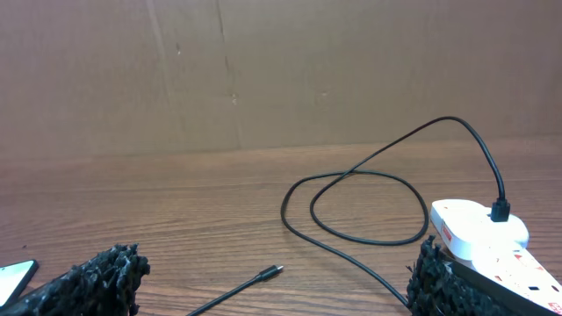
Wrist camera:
If the image were displayed upside down on a monitor, which of the connector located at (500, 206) or the phone would a viewer see further up the screen?
The phone

An arrow in the image starts at the phone and ends at the connector. Ignoring vertical movement, which way does it point, right or left?
Right

To separate the phone from the connector by inserting the gripper between them, on which side of the connector does it enter in the image, right or left?
Left

